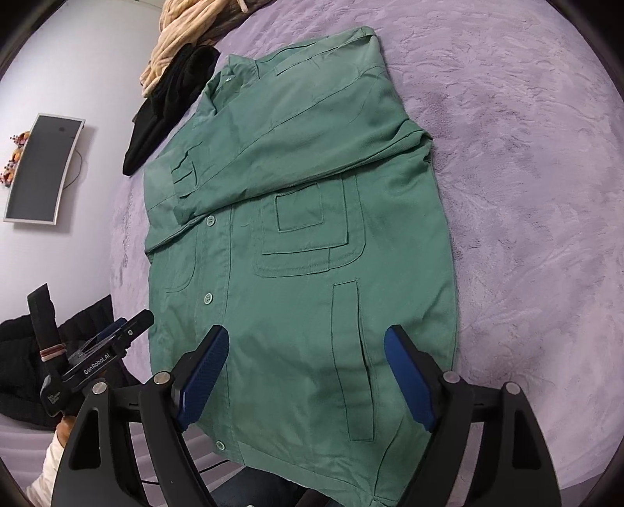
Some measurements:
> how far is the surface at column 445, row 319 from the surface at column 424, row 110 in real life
0.176 m
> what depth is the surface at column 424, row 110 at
0.162 m
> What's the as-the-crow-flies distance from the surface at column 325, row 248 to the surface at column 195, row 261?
0.214 m
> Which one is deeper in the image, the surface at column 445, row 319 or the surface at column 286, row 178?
the surface at column 286, row 178
